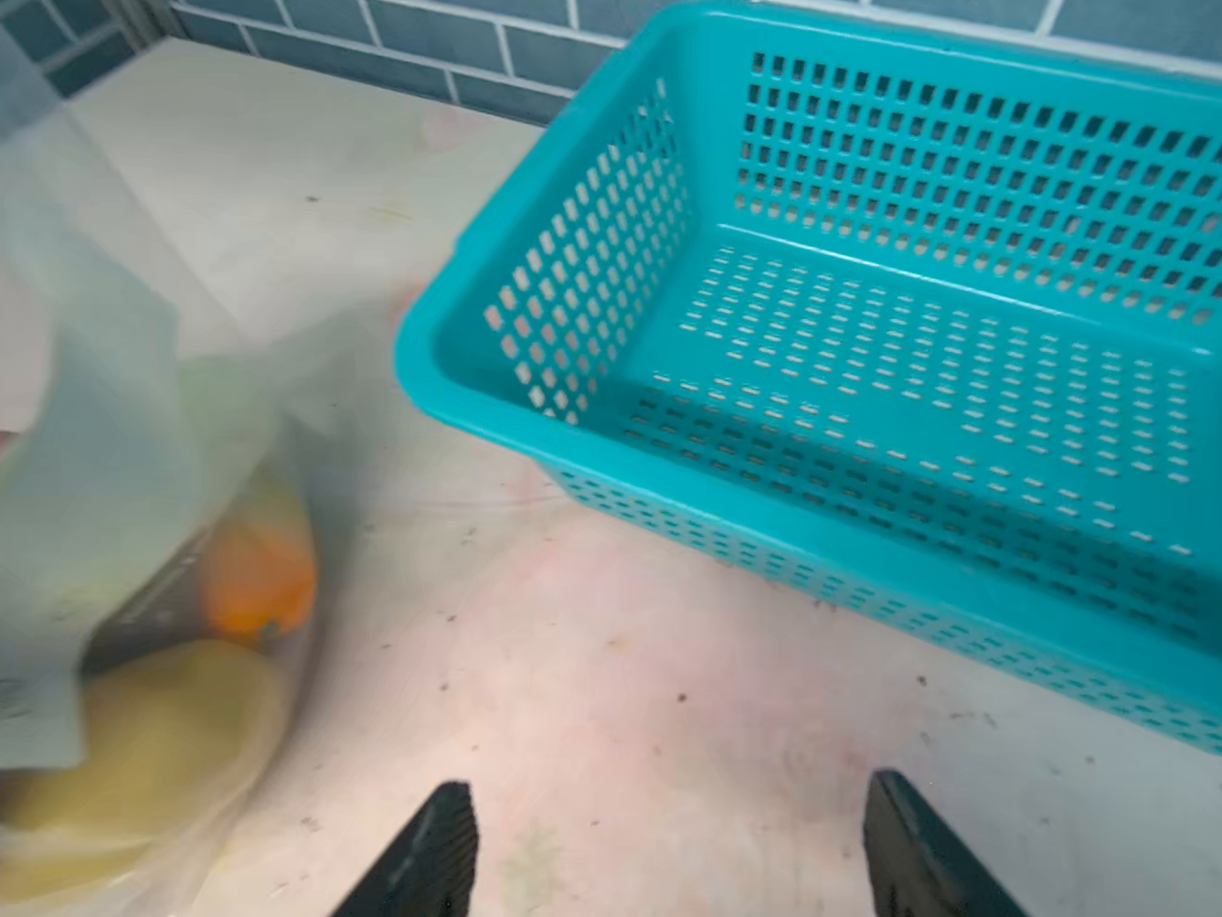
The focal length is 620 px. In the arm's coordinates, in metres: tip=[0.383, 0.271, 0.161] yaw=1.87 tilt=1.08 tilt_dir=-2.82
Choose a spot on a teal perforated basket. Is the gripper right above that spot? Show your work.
Teal perforated basket: at (1034, 346)
Spot straight below the gripper: (675, 868)
Error right in the picture ~ 0.192 m
Error up in the picture ~ 0.217 m
Picture right, in the arm's axes = (cos(yaw), sin(yaw)) = (cos(1.87), sin(1.87)) = (-0.295, 0.956)
Picture up, in the arm's axes = (-sin(yaw), cos(yaw)) = (-0.956, -0.295)
Move = error right * picture right + error up * picture up = 0.192 * (-0.295, 0.956) + 0.217 * (-0.956, -0.295) = (-0.264, 0.120) m
Target = tip + move = (0.383, 0.271) + (-0.264, 0.120) = (0.119, 0.391) m
Length of the move = sqrt((-0.264)**2 + 0.120**2) = 0.290 m
Lined up (within 0.02 m)? 0.290 >= 0.02, so no
